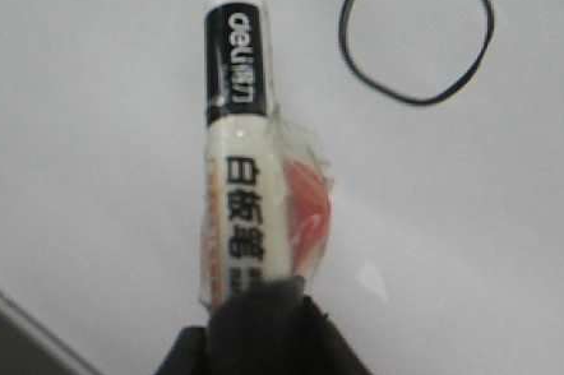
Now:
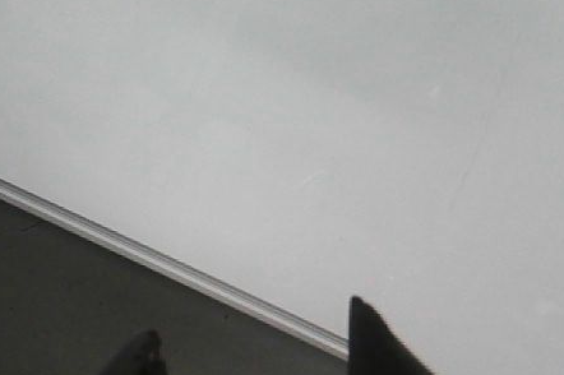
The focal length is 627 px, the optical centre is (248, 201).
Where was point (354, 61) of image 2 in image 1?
out of view
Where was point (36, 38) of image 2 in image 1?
[143, 220]
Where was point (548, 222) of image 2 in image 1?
out of view
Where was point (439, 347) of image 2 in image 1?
out of view
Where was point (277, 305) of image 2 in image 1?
out of view
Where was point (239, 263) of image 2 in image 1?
out of view
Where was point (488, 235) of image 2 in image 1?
out of view
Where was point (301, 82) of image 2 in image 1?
out of view
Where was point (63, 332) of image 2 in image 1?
out of view
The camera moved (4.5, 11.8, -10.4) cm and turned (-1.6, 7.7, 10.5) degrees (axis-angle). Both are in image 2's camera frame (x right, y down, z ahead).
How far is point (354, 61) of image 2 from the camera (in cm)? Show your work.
Match in image 1: out of view, so can't triangulate
Depth by eye ≈ 34.3 cm
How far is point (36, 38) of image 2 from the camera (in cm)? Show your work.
Match in image 1: (143, 220)
Lens distortion: small
Corrected for the turn = (143, 220) rotated by (1.6, -7.7, -10.5) degrees = (58, 230)
Shift in y = 230 − 38 = 192 px
Pixels from centre = 230 − 201 = 29 px
Depth = (focal length × move down − pixels from centre × move ahead) ÷ shift = (627 × 11.8 − 29 × (-10.4)) ÷ 192 = (7398.6 − (-301.6)) ÷ 192 = 7700.2 ÷ 192 = 40.1 cm
